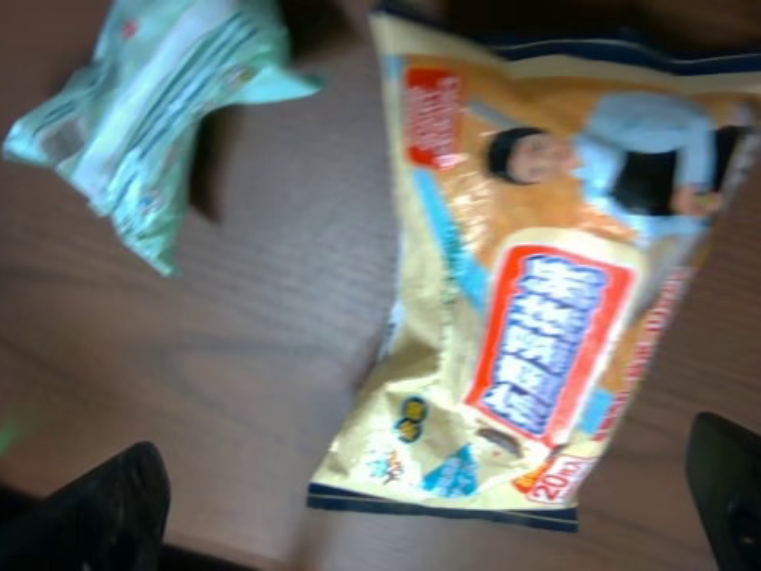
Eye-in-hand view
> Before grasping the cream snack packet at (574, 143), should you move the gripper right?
Yep.
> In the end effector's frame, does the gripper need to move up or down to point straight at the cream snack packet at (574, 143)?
up
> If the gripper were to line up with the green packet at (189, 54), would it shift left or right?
left
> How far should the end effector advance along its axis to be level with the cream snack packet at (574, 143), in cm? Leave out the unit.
8.0
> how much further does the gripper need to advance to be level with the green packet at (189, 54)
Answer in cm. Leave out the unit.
10.0
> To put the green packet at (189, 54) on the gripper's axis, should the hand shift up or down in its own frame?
up
